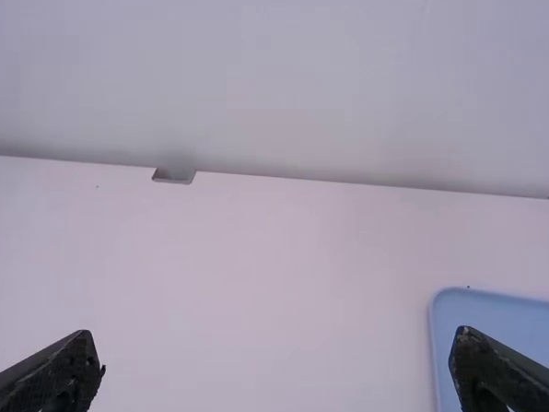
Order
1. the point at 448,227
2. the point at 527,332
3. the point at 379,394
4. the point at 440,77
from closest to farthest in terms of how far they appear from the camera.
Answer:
the point at 379,394 < the point at 527,332 < the point at 440,77 < the point at 448,227

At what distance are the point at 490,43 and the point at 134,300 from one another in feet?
1.616

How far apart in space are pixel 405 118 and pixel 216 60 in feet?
0.839

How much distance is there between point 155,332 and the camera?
15.24 inches

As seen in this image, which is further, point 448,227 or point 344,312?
point 448,227

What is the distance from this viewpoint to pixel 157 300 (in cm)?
41.4

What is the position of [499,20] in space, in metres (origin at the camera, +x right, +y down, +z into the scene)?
(0.236, -0.194, 0.382)

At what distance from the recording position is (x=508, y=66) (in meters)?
0.414

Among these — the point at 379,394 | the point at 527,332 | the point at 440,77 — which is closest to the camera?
the point at 379,394

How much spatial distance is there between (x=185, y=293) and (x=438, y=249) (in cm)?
31.9

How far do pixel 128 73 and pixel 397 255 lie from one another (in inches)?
16.95

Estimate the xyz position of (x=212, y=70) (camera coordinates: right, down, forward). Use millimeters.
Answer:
(-80, -175, 471)

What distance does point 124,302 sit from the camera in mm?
412

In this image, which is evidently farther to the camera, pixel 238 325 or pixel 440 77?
pixel 440 77

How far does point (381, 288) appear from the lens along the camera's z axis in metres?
0.421

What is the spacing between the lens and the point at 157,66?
0.479m

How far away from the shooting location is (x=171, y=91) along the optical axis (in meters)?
0.503

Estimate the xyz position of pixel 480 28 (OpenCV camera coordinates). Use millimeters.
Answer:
(220, -190, 390)

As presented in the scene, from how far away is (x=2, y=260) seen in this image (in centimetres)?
45.7

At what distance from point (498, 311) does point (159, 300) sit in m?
0.382

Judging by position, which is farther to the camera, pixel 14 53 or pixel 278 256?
pixel 14 53

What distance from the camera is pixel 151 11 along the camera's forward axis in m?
0.428

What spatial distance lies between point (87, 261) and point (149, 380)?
184 mm
